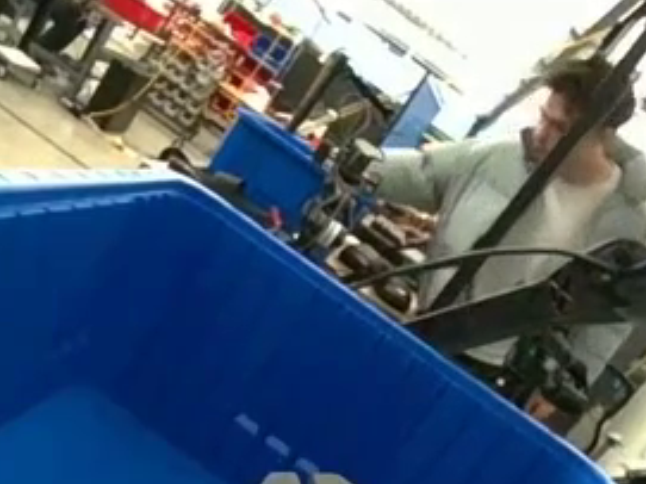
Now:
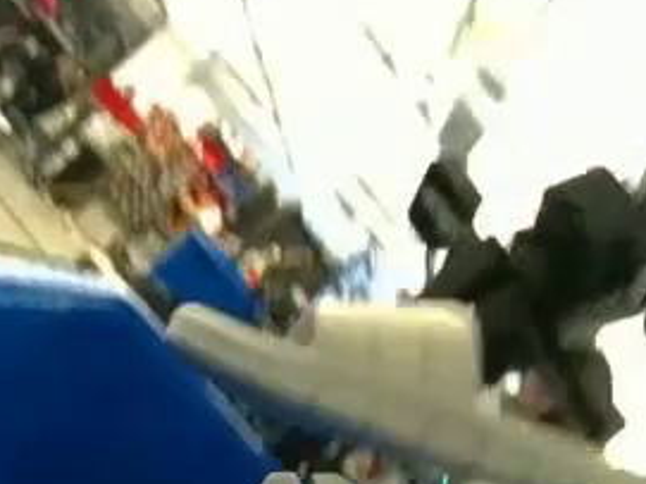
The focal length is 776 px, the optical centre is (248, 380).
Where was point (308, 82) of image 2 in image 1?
out of view
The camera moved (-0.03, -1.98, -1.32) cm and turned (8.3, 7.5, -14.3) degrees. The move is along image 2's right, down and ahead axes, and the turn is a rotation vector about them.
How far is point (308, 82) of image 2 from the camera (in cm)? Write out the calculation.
In image 1: out of view, so can't triangulate
Estimated depth: about 568.1 cm
